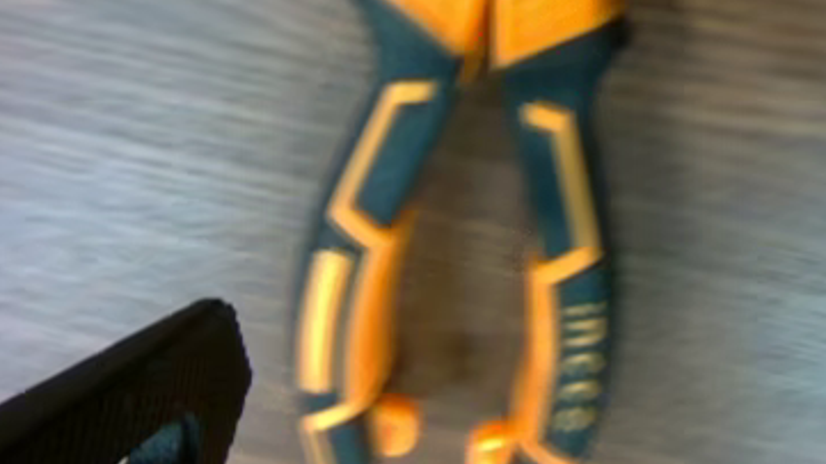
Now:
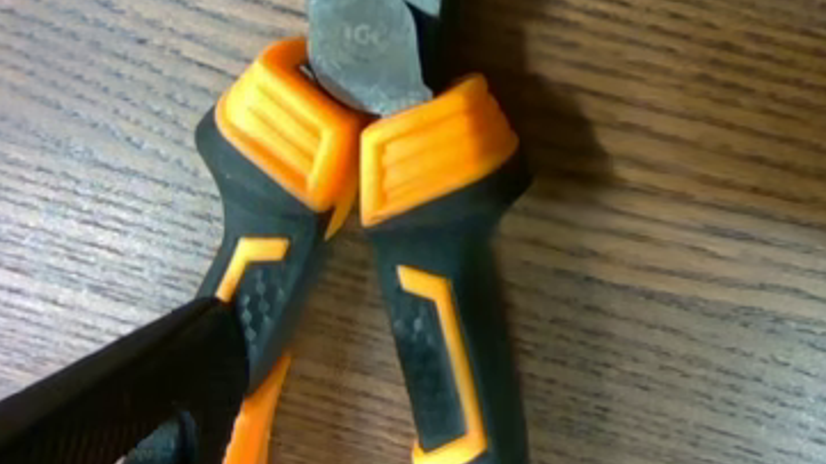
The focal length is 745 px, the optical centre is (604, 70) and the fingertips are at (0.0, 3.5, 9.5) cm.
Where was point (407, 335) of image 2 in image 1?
[533, 163]
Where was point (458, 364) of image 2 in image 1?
[576, 188]
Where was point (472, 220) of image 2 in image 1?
[590, 63]
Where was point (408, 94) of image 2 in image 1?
out of view
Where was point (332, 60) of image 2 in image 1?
out of view
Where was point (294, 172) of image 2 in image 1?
[438, 22]
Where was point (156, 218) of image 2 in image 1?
[288, 91]
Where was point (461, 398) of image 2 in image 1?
[577, 218]
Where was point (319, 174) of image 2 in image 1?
[458, 25]
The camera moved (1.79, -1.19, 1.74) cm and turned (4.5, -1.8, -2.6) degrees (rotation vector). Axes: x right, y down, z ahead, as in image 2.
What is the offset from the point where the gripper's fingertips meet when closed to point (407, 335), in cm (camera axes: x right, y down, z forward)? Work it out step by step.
Same point in image 1: (533, 163)
Lens distortion: small
Without the rotation = (533, 163) rotated by (-4.5, 1.8, 2.6) degrees = (550, 220)
Parallax in x = 550 - 407 = 143 px
Pixels from centre = 550 - 604 = -54 px
Depth = (focal length * move right - pixels from centre * move ahead) / parallax = (745 * 1.79 - (-54) * 1.74) / 143 = (1333.55 - (-93.96)) / 143 = 1427.51 / 143 = 10.0 cm
Right of the camera = (x - centre x) * depth / focal length = (407 - 604) * 10.0 / 745 = -2.6 cm
Down from the camera = (y - centre y) * depth / focal length = (335 - 70) * 10.0 / 745 = 3.6 cm
From the fingertips = (right, down, depth) - fingertips = (-2.6, 3.6, 10.0) - (0.0, 3.5, 9.5) = (-2.6, 0.1, 0.5) cm
If I closed now, would that point be between the fingertips? maybe
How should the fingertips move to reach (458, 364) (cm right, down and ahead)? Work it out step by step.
Same point in image 1: (576, 188)
Lens distortion: small
Without the rotation = (576, 188) rotated by (-4.5, 1.8, 2.6) degrees = (592, 248)
Parallax in x = 592 - 458 = 134 px
Pixels from centre = 592 - 604 = -12 px
Depth = (focal length * move right - pixels from centre * move ahead) / parallax = (745 * 1.79 - (-12) * 1.74) / 134 = (1333.55 - (-20.88)) / 134 = 1354.43 / 134 = 10.1 cm
Right of the camera = (x - centre x) * depth / focal length = (458 - 604) * 10.1 / 745 = -2.0 cm
Down from the camera = (y - centre y) * depth / focal length = (364 - 70) * 10.1 / 745 = 4.0 cm
From the fingertips = (right, down, depth) - fingertips = (-2.0, 4.0, 10.1) - (0.0, 3.5, 9.5) = (-2.0, 0.5, 0.6) cm
If I closed now, would that point be between the fingertips? yes
